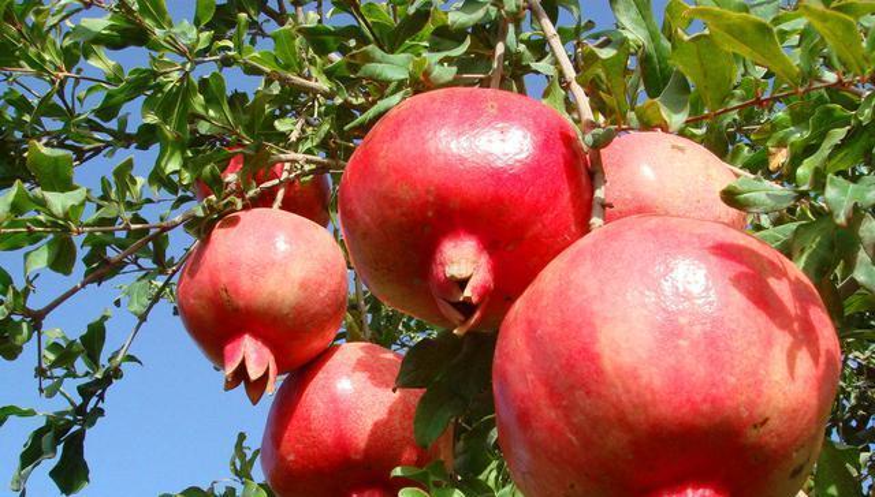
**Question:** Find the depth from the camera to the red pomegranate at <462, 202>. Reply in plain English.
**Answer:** That's 0.555 meters.

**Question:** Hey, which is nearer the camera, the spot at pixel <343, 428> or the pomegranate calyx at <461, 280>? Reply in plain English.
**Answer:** Closer: the pomegranate calyx at <461, 280>

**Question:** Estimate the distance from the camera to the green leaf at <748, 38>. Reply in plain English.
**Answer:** The camera is 0.554 meters from the green leaf at <748, 38>.

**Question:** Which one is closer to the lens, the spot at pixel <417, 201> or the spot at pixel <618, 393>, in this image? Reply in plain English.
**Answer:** It's the spot at pixel <618, 393>.

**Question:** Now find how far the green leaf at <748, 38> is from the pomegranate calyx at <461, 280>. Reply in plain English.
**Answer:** About 0.137 meters apart.

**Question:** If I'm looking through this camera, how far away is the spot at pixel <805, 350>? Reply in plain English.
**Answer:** Looks like 0.503 meters.

